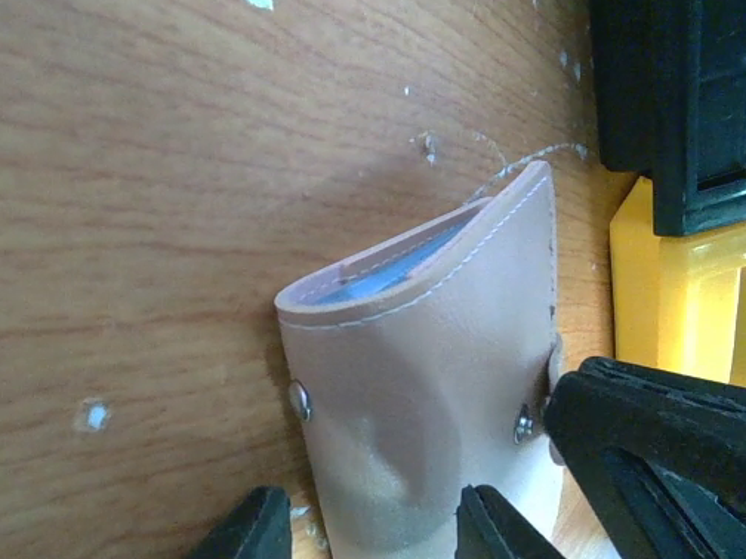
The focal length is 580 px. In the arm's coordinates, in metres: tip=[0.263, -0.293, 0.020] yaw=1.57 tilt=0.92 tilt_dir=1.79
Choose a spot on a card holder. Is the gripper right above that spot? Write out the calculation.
Card holder: pixel (418, 339)
Going straight down, the gripper lands at: (354, 515)
Gap right in the image ≈ 0.006 m
Gap up in the image ≈ 0.031 m
Image right, in the arm's axes = (cos(yaw), sin(yaw)) = (cos(1.57), sin(1.57)) = (0.001, 1.000)
Image up, in the arm's axes = (-sin(yaw), cos(yaw)) = (-1.000, 0.001)
Move = gap right * image right + gap up * image up = 0.006 * (0.001, 1.000) + 0.031 * (-1.000, 0.001) = (-0.031, 0.006) m
Target = tip + move = (0.263, -0.293) + (-0.031, 0.006) = (0.232, -0.287) m
Distance to move = sqrt((-0.031)^2 + 0.006^2) = 0.032 m
Lined up (within 0.02 m)? 0.032 >= 0.02, so no
